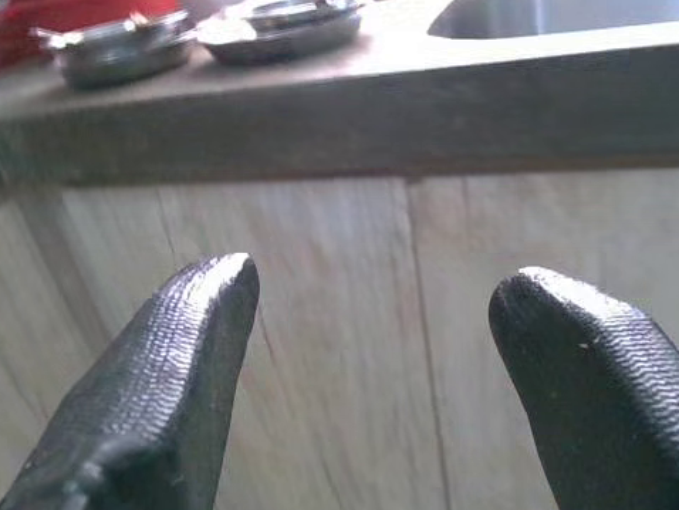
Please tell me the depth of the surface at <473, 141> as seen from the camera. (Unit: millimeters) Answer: 449 millimeters
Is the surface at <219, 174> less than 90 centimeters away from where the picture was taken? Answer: Yep
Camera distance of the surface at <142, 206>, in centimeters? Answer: 61.9 centimeters
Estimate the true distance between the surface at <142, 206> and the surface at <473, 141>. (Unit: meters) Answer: 0.362 meters
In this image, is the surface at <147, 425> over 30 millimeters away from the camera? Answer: Yep
